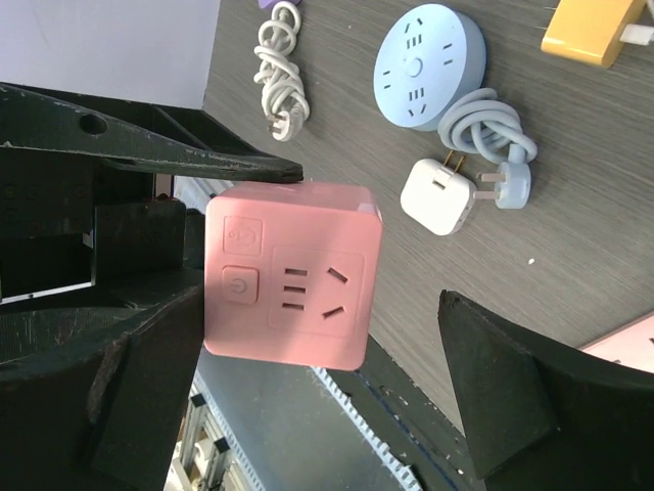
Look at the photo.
Prompt: Hey, is the yellow plug at (587, 28) within 0.47 metres of your fingertips right now? Yes or no?
Response: yes

Prompt: How far does the hand have to reach forward to get level with the white charger at (436, 196) in meters? Digits only.
Response: 0.186

Prompt: The white charger at (436, 196) sideways from the fingers: how far in meters? Digits only. Positive means right.
Response: +0.101

